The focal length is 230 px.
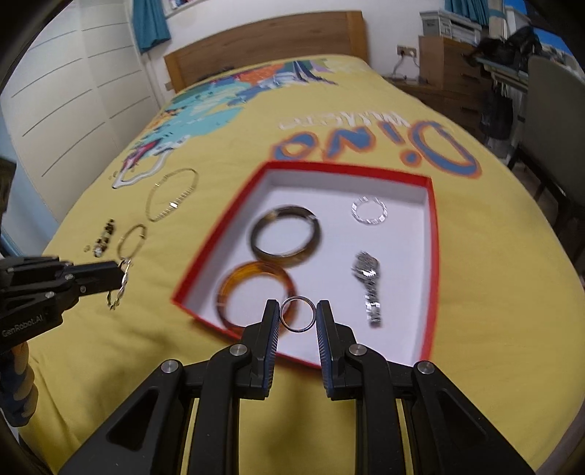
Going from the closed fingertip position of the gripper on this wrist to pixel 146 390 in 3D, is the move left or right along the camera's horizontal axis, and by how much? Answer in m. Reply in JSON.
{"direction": "left", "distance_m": 0.051}

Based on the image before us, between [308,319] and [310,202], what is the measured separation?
0.139 meters

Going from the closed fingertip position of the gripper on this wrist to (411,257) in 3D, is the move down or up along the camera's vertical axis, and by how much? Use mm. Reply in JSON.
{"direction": "up", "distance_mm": 29}

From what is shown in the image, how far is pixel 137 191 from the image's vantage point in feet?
1.279

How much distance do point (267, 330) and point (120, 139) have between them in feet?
5.999

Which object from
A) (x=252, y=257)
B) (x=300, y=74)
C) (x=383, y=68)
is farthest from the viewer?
(x=383, y=68)

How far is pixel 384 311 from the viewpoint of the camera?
17.0 centimetres

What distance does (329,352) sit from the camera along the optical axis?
3.08 inches

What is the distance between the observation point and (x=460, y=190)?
23.0cm

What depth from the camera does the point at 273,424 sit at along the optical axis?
0.121 m

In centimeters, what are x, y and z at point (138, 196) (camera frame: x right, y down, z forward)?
(-33.1, -11.1, 37.5)

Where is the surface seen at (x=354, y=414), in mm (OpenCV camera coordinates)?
(38, 111, 119)

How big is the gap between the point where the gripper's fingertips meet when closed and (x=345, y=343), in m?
0.049

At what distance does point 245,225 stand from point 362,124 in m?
0.310

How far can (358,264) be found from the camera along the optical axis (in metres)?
0.199

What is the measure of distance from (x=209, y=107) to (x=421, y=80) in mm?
1550

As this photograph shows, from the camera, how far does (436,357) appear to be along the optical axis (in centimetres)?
13.1

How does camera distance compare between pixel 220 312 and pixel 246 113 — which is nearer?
pixel 220 312

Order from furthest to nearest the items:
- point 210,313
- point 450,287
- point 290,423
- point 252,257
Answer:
point 252,257, point 210,313, point 450,287, point 290,423

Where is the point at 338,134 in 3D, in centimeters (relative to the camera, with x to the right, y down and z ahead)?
(7.2, -20.0, 35.3)

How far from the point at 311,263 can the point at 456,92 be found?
1709mm

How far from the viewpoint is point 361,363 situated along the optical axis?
0.070 meters

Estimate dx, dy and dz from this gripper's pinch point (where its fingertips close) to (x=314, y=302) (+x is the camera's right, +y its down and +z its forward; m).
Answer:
(0.013, 0.009, 0.058)

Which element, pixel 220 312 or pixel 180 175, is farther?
pixel 180 175

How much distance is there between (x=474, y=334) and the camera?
0.132 m

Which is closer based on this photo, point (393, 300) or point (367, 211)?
point (393, 300)

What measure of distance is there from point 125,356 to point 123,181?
0.517 meters
